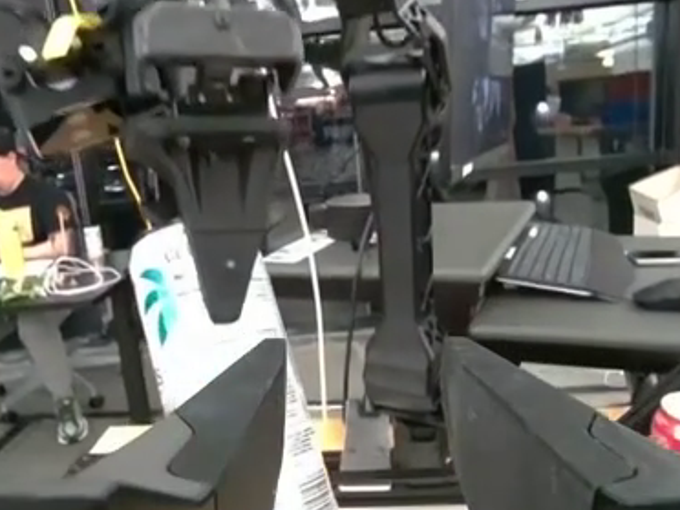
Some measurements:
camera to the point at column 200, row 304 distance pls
0.232 metres.
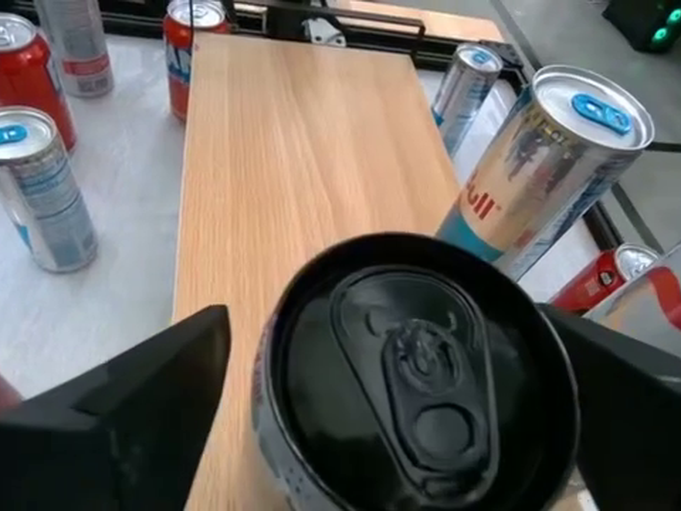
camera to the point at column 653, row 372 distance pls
0.073 metres.
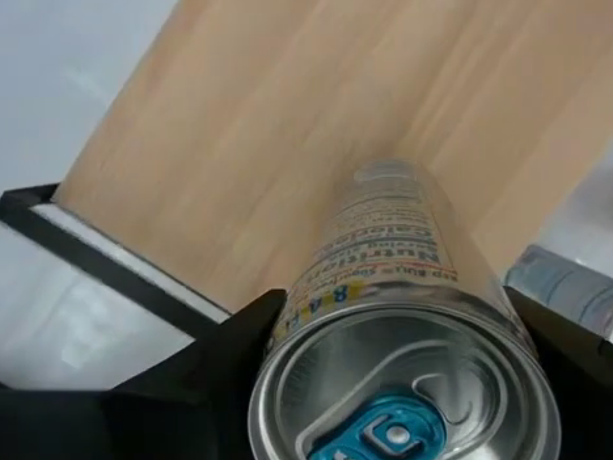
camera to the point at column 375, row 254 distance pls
0.083 metres.
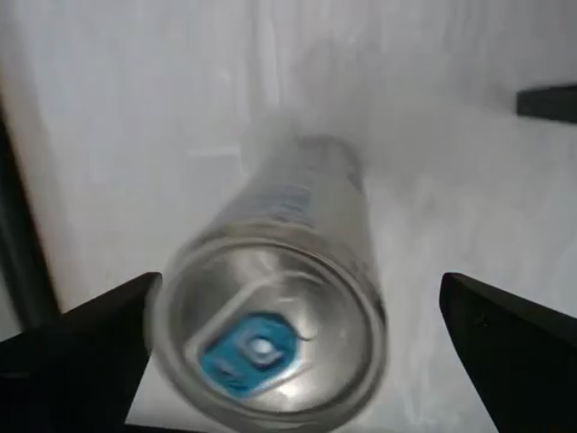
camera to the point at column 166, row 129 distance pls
0.204 metres.
